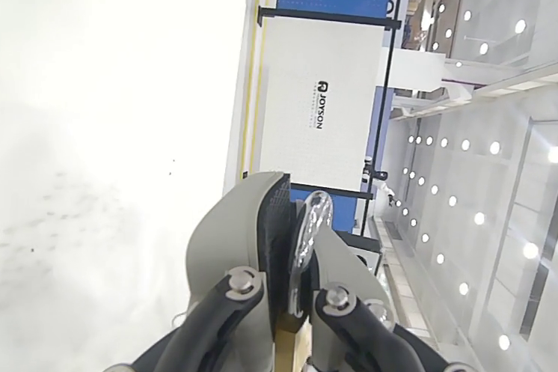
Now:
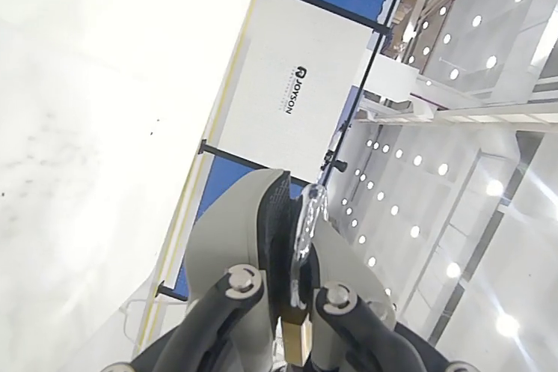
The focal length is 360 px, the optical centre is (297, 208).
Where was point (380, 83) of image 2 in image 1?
[407, 77]
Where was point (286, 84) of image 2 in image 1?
[311, 101]
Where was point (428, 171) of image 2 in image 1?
[480, 153]
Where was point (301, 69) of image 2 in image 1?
[323, 84]
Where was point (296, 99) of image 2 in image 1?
[324, 113]
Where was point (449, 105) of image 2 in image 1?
[486, 80]
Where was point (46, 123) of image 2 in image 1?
[58, 181]
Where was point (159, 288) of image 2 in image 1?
hidden
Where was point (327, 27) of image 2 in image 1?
[340, 36]
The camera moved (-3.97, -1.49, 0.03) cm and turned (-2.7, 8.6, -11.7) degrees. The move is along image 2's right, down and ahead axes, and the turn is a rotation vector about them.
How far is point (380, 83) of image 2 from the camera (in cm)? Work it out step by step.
Match in image 1: (407, 77)
Lens distortion: small
With the camera's turn undone = (407, 77) rotated by (2.7, -8.6, 11.7) degrees = (377, 82)
Parallax in x = 377 - 380 = -3 px, too small to triangulate
Depth by eye ≈ 907.6 cm
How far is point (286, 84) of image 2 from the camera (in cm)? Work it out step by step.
Match in image 1: (311, 101)
Lens distortion: small
With the camera's turn undone = (311, 101) rotated by (2.7, -8.6, 11.7) degrees = (281, 82)
Parallax in x = 281 - 286 = -5 px, too small to triangulate
Depth by eye ≈ 295.8 cm
